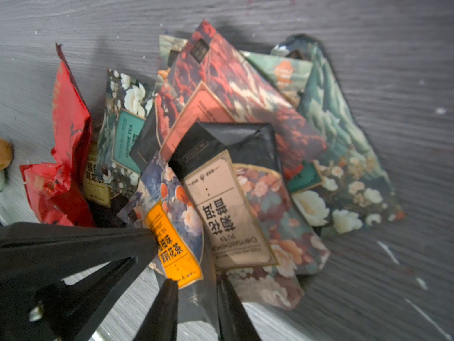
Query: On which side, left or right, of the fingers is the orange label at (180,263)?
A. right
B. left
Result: B. left
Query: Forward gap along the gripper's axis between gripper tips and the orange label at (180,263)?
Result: 0.8 cm
